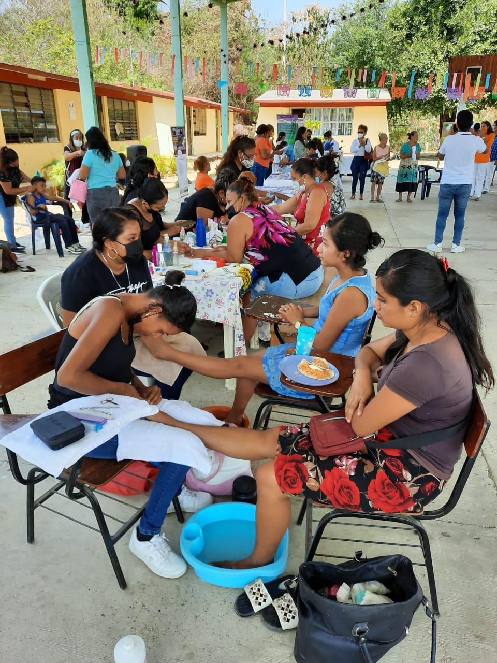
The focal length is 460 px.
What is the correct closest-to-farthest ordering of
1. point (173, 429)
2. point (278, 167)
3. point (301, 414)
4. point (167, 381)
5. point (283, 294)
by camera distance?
point (173, 429), point (167, 381), point (301, 414), point (283, 294), point (278, 167)

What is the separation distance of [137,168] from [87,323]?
9.20 ft

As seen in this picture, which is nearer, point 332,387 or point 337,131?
point 332,387

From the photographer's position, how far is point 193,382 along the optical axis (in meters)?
3.42

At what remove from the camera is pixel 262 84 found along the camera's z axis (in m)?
15.7

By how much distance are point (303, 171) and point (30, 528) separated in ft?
14.1

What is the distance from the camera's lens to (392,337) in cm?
204

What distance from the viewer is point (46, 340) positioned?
2.13m

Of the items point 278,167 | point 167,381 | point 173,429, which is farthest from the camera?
point 278,167

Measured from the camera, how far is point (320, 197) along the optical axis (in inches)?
190

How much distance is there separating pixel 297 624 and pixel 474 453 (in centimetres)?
88

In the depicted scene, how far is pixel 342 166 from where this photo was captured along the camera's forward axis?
56.1ft

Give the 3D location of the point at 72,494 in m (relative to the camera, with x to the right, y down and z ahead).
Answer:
(-0.65, 0.60, 1.68)

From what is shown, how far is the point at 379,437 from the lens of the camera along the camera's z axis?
1654 mm

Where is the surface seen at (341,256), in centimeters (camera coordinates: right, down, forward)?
(49, -40, 239)

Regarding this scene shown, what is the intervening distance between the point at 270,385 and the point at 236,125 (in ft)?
90.4

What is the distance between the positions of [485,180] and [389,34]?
1599 centimetres

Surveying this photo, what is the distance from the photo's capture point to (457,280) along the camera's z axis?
1551 millimetres

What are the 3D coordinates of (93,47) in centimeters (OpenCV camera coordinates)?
(-720, -1322, 2125)

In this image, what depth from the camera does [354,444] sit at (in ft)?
5.22

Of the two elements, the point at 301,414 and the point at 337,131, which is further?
the point at 337,131

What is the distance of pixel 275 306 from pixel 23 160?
35.8ft

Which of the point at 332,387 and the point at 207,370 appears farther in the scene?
the point at 207,370
